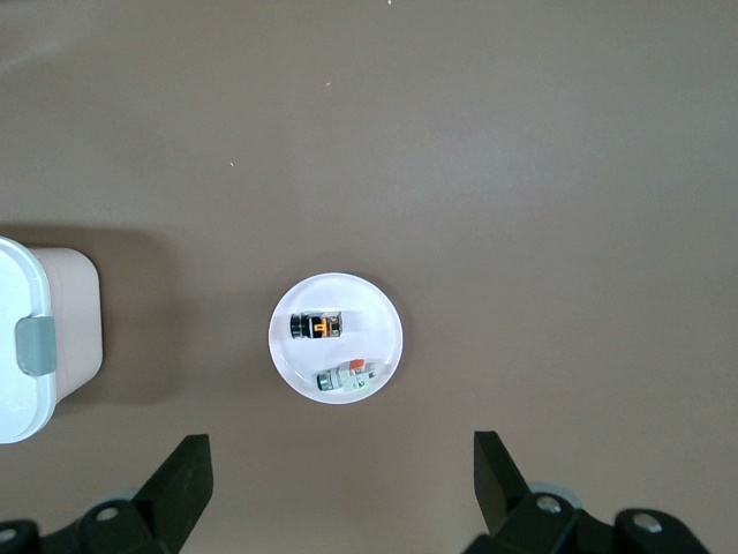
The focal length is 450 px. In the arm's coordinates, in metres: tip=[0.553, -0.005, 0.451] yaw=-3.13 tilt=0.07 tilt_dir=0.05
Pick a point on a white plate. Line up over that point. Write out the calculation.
White plate: pixel (381, 311)
Where the gripper would land: (382, 283)
Gap right in the image ≈ -0.002 m
Gap up in the image ≈ -0.037 m
Image right, in the arm's axes = (cos(yaw), sin(yaw)) = (cos(-3.13), sin(-3.13)) = (-1.000, -0.012)
Image up, in the arm's axes = (-sin(yaw), cos(yaw)) = (0.012, -1.000)
Move = gap right × image right + gap up × image up = -0.002 × (-1.000, -0.012) + (-0.037) × (0.012, -1.000) = (0.002, 0.037) m
Target = tip + move = (0.553, -0.005) + (0.002, 0.037) = (0.555, 0.032) m
Distance to move = √(0.002² + 0.037²) = 0.037 m
Lined up before moving (within 0.02 m)? 0.037 ≥ 0.02, so no
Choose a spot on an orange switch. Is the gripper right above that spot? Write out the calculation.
Orange switch: pixel (317, 326)
Where the gripper would land: (382, 283)
Gap right in the image ≈ -0.085 m
Gap up in the image ≈ -0.050 m
Image right, in the arm's axes = (cos(yaw), sin(yaw)) = (cos(-3.13), sin(-3.13)) = (-1.000, -0.012)
Image up, in the arm's axes = (-sin(yaw), cos(yaw)) = (0.012, -1.000)
Move = gap right × image right + gap up × image up = -0.085 × (-1.000, -0.012) + (-0.050) × (0.012, -1.000) = (0.084, 0.051) m
Target = tip + move = (0.553, -0.005) + (0.084, 0.051) = (0.637, 0.046) m
Distance to move = √(0.084² + 0.051²) = 0.098 m
Lined up (within 0.02 m)? 0.098 ≥ 0.02, so no
